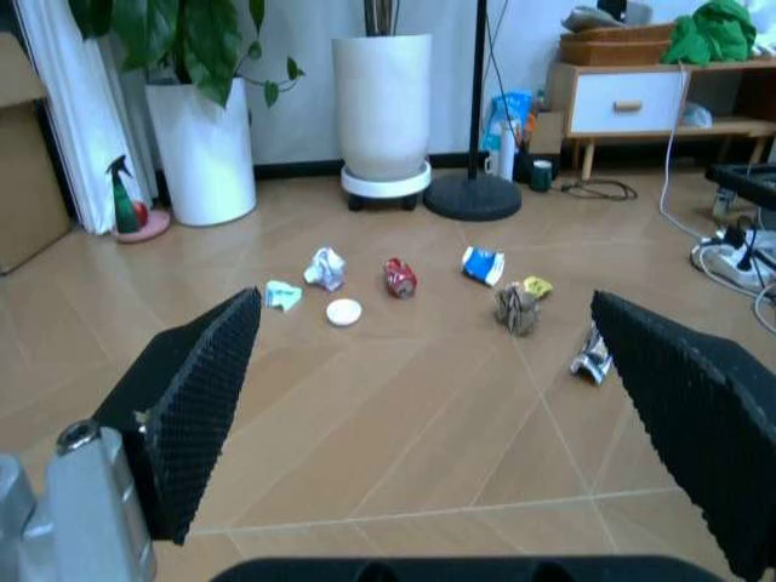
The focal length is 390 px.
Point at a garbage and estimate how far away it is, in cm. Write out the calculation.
Pixel: (324, 272)
Edges: (310, 262), (343, 275)
Apparent size = √((343 - 310)² + (275 - 262)²) = 35 px
True size ≈ 11.1 cm
Depth = focal length × true size / apparent size = 390 × 11.1 / 35 = 123.7 cm
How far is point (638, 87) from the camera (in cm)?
166.0
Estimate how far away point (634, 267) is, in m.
1.204
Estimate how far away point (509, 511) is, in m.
0.632
